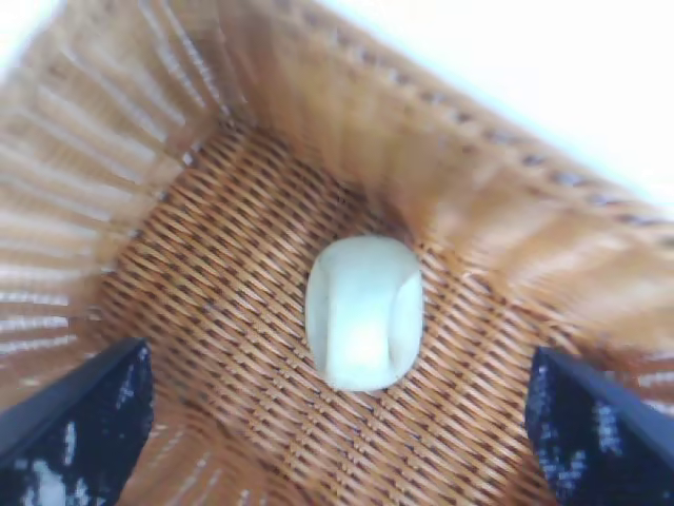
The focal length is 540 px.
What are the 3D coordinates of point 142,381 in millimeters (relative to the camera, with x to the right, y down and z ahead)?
(-42, 30, 115)

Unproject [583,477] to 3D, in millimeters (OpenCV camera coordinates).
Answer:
(44, 43, 99)

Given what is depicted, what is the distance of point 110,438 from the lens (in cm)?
10.1

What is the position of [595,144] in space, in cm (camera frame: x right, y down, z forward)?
(11.6, -4.4, 24.8)

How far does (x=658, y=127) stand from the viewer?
251 millimetres

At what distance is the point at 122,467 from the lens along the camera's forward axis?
0.107 m

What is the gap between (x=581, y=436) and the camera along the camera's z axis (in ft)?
0.326

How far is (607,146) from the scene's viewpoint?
9.75 inches

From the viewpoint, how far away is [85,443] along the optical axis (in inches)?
3.65

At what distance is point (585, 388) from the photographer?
98 millimetres

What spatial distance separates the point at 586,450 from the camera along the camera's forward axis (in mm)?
98

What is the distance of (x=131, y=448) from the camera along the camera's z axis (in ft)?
0.363
